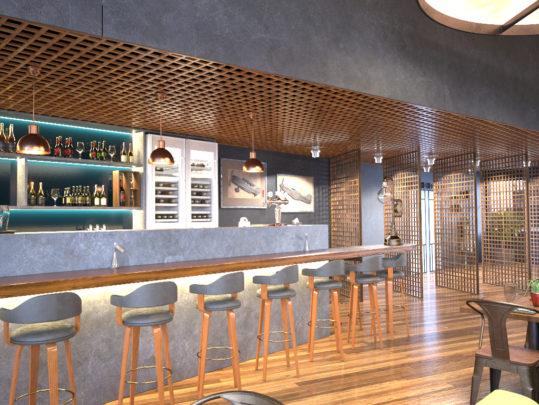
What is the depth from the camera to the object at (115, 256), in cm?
385.5
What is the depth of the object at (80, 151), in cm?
573.9
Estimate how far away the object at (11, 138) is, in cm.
520.0
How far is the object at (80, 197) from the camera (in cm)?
570.0
